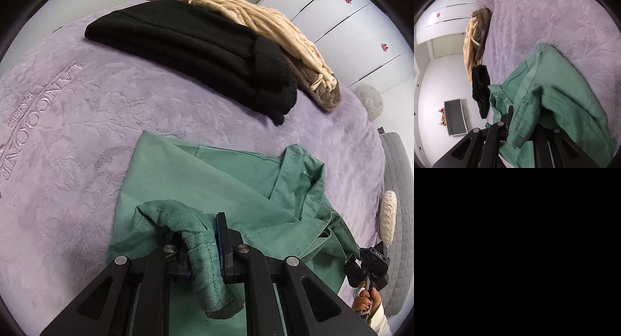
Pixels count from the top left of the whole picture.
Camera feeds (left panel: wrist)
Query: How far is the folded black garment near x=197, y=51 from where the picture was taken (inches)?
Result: about 7 inches
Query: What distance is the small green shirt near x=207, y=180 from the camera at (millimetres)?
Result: about 165 millimetres
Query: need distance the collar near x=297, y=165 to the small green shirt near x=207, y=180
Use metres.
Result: about 0.17 metres
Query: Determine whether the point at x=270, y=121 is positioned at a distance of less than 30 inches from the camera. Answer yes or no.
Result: yes
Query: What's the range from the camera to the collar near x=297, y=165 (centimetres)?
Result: about 24 centimetres
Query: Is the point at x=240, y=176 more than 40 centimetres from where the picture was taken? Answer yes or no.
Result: no
